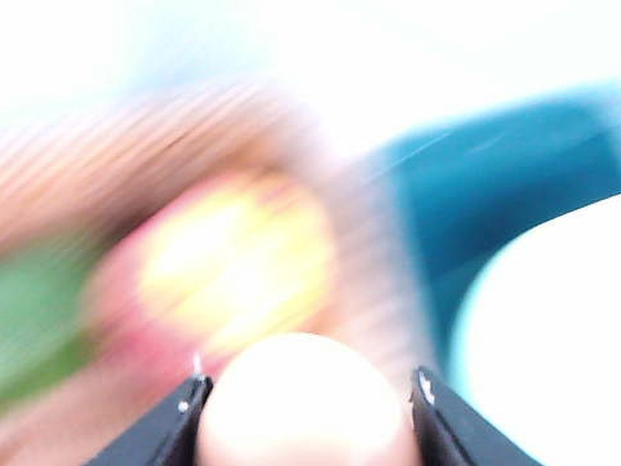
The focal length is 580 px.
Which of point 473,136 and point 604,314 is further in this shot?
point 473,136

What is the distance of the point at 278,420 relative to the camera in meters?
0.094

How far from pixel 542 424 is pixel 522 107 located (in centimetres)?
16.8

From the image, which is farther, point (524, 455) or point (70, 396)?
point (70, 396)

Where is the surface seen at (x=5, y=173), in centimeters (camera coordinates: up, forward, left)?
(2.2, 22.6, 11.6)

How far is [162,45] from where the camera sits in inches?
12.18

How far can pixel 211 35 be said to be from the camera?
1.033 feet

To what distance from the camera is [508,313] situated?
24.4cm

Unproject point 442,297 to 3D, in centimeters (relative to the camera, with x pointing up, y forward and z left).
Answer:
(-3.2, 29.2, -6.6)

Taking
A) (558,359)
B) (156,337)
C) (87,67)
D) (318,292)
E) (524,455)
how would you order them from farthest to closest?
(87,67) > (558,359) > (318,292) > (156,337) > (524,455)

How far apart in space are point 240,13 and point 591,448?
27.7cm

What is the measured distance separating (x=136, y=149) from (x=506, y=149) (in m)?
0.194

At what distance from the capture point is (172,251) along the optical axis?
0.677ft

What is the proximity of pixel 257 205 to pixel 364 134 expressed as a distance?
4.22 inches

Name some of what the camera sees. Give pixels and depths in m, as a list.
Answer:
- egg [309, 456]: 0.091 m

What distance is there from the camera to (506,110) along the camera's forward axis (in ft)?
1.063

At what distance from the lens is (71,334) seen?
0.222 m

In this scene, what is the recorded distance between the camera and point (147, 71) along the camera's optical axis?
0.304 metres
